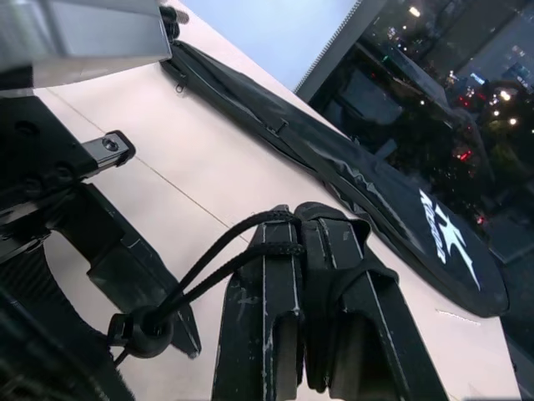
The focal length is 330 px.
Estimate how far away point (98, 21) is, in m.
0.07
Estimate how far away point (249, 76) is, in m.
0.55
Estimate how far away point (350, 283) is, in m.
0.06
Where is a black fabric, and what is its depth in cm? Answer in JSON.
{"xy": [362, 181], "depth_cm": 44.7}
